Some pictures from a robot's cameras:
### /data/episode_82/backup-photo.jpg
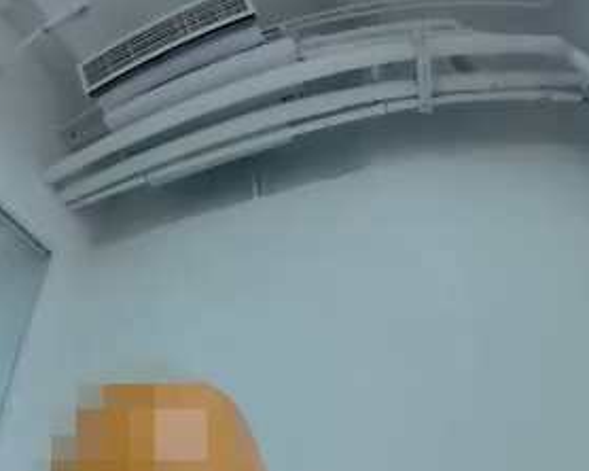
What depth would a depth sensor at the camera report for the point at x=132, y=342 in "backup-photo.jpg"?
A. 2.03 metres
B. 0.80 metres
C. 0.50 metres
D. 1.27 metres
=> D
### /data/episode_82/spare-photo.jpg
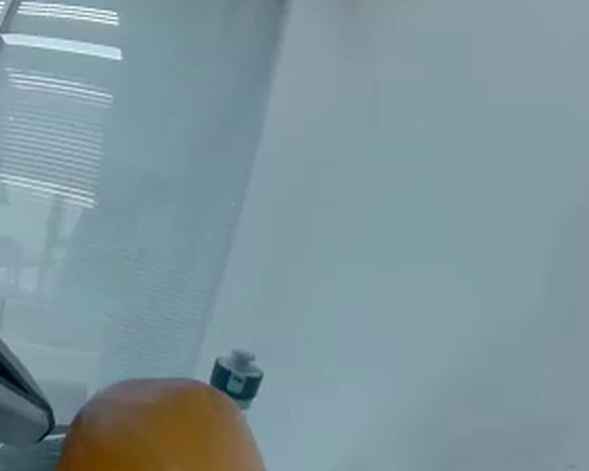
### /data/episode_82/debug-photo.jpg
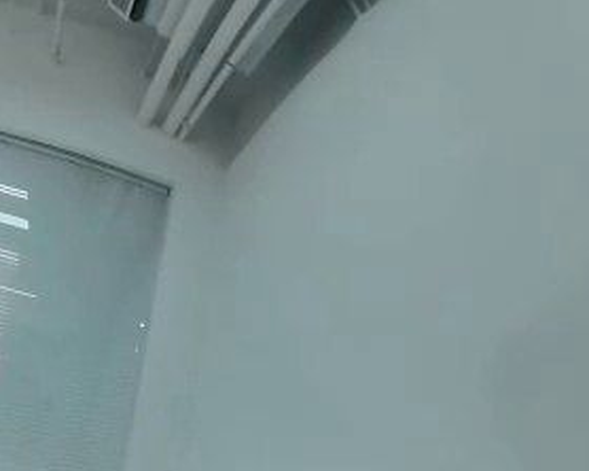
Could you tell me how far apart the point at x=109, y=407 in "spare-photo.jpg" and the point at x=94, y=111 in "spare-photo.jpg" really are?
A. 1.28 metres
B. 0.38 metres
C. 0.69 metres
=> A
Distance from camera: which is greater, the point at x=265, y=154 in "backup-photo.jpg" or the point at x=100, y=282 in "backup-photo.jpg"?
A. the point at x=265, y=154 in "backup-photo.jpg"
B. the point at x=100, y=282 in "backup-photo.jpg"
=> A
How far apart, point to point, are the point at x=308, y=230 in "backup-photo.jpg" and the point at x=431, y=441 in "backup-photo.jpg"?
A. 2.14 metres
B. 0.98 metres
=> B
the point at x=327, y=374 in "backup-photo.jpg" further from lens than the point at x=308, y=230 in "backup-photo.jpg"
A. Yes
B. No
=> B
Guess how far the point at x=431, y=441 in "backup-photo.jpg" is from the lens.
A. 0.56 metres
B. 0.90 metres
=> B
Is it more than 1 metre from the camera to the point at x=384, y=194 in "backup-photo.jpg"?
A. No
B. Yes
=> B
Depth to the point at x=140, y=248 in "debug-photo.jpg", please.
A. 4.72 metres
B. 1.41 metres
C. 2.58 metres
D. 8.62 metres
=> B
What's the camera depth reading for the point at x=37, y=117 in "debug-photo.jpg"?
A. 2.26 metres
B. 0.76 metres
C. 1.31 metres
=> C
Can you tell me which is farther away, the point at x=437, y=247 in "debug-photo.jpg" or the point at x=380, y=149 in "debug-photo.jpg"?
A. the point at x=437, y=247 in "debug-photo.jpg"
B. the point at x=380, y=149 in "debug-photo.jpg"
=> B
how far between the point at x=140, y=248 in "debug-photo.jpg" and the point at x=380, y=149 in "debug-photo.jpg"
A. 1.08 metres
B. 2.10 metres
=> A
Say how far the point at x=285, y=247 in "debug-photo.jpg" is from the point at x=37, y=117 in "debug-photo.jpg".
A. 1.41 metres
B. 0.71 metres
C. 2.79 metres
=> A
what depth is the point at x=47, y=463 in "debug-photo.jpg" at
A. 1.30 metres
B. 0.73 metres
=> B
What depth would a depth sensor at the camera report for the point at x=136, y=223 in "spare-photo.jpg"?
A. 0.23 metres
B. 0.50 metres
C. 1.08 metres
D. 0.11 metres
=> C
